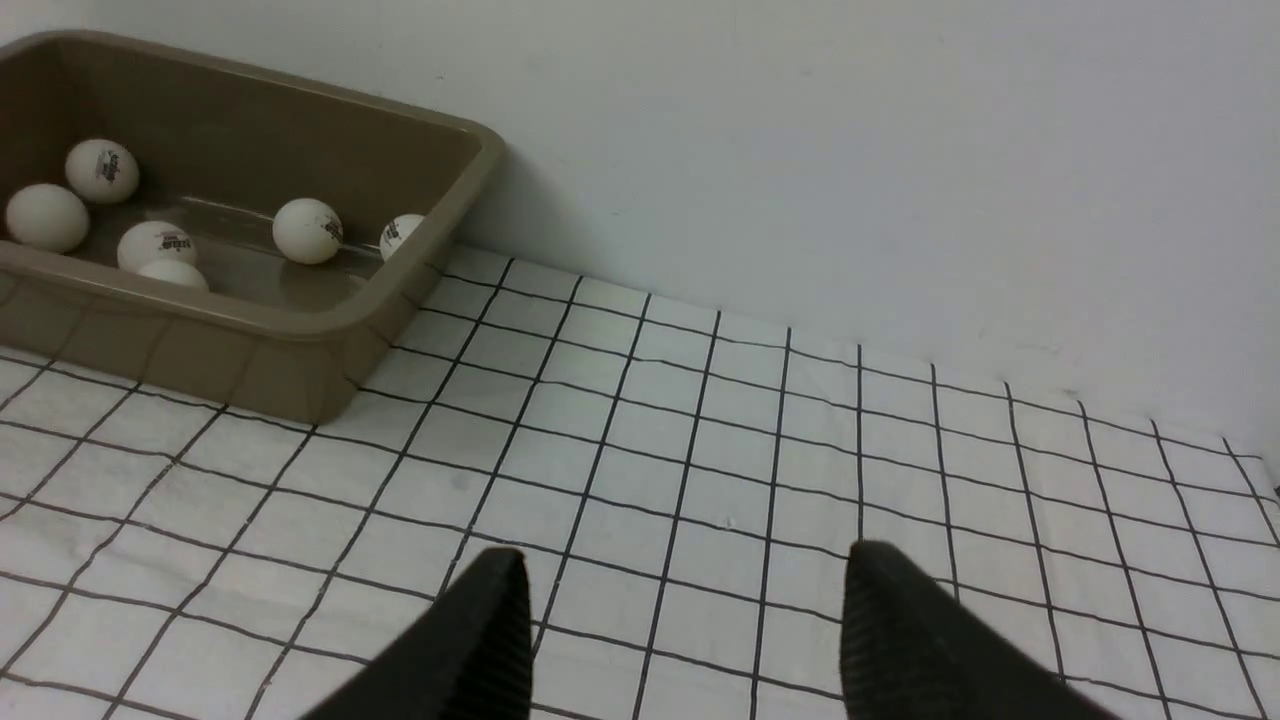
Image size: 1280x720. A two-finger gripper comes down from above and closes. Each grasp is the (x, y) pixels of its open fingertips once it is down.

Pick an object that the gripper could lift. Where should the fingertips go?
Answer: [[263, 243], [357, 261]]

